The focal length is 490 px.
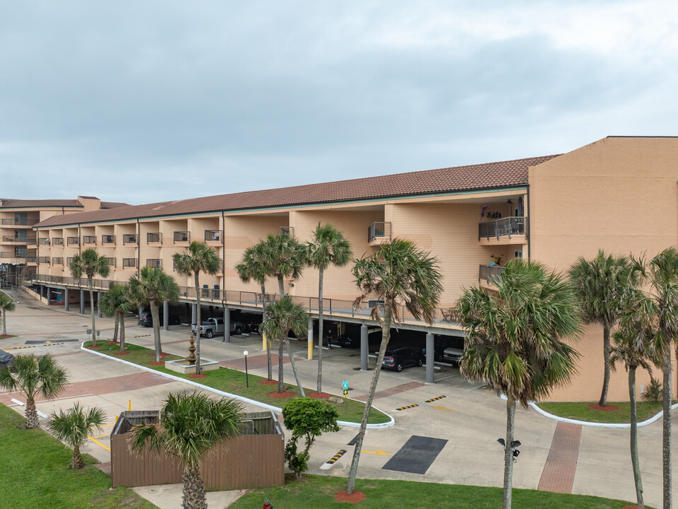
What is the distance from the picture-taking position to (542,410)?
22.8m

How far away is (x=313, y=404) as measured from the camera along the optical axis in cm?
1605

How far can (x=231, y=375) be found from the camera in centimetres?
3019

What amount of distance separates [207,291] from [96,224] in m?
28.4

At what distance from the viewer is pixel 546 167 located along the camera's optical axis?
80.0ft

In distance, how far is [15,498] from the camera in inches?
577

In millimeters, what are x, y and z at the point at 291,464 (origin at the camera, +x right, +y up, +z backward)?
(-1546, -6799, -15813)

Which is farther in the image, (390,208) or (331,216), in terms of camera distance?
(331,216)

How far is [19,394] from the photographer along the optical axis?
86.3 ft

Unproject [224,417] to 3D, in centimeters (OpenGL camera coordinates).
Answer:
(-299, -424, -1272)

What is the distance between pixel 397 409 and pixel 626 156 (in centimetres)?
1690

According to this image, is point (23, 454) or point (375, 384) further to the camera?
point (23, 454)

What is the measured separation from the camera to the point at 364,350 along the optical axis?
3169 cm

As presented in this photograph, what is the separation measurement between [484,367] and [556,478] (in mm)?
7105

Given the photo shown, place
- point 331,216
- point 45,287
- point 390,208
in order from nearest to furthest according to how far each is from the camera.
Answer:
point 390,208
point 331,216
point 45,287

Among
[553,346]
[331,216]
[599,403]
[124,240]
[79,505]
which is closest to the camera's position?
[553,346]

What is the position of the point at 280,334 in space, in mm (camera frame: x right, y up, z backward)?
(-2883, -3971, -24137)

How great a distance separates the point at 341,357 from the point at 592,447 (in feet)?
67.2

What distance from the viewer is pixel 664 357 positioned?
1195 centimetres

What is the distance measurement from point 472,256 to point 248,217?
2167 cm

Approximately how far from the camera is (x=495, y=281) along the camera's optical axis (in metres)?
12.0

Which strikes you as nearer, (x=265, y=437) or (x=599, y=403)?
(x=265, y=437)

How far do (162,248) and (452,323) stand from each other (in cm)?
3720
